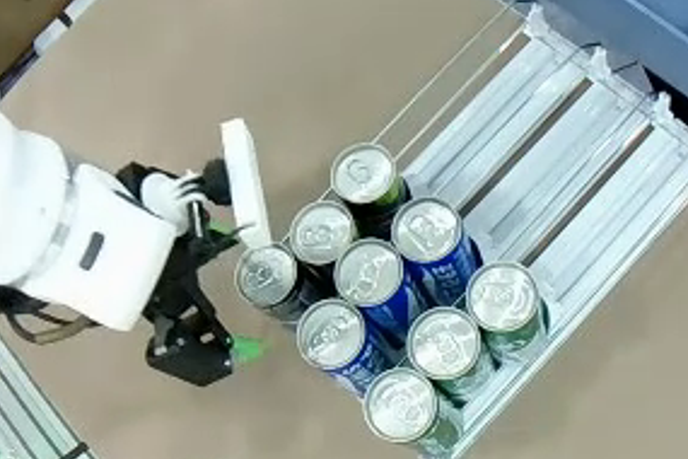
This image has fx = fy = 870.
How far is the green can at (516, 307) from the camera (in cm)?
60.2
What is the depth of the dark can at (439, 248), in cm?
61.2
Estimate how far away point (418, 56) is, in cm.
84.1
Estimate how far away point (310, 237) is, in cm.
65.9
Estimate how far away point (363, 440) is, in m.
0.73
